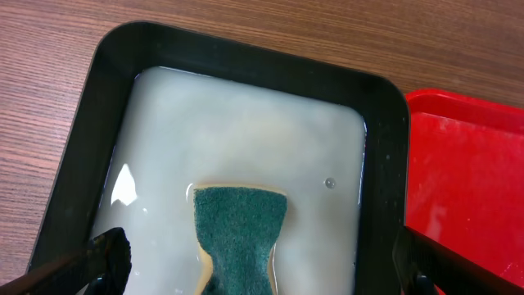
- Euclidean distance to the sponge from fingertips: 6.8 cm
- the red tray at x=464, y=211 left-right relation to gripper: right
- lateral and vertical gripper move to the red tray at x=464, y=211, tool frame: right 15.6 cm and down 6.0 cm
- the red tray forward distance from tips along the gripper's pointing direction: 8.9 cm
